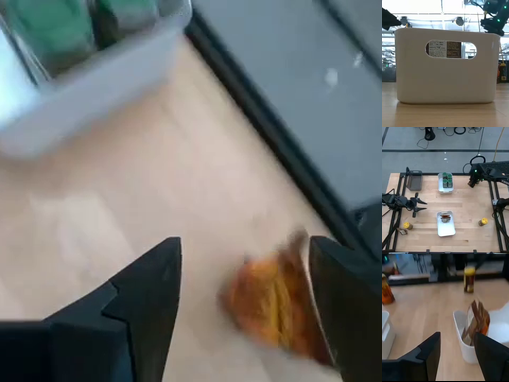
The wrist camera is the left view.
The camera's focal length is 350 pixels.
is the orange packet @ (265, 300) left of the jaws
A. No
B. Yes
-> A. No
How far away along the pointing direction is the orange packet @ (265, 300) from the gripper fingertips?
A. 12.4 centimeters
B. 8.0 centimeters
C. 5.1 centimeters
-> B. 8.0 centimeters
